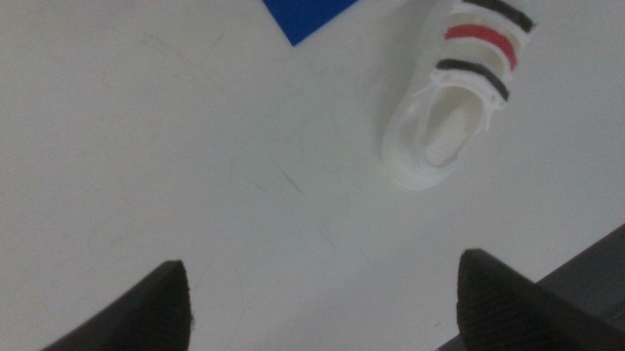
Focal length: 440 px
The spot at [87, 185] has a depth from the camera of 28 cm.
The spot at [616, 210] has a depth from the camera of 28 cm.
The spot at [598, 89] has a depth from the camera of 28 cm.
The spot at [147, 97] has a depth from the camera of 28 cm.
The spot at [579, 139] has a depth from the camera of 28 cm.
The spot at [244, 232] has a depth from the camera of 28 cm.
